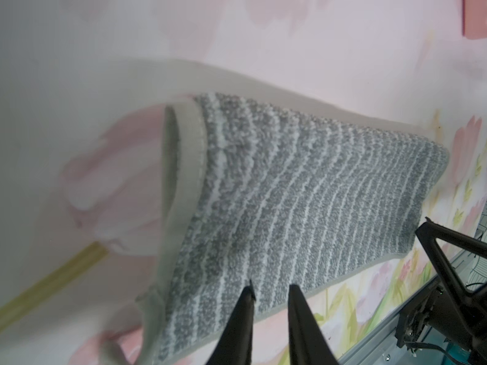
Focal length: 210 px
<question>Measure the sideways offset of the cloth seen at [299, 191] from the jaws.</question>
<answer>My estimate is 15 millimetres to the right.</answer>
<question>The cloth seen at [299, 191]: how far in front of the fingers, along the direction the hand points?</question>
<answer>40 millimetres more.</answer>
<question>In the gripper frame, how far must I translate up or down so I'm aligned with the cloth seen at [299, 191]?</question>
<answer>The cloth seen at [299, 191] is 29 millimetres up.</answer>
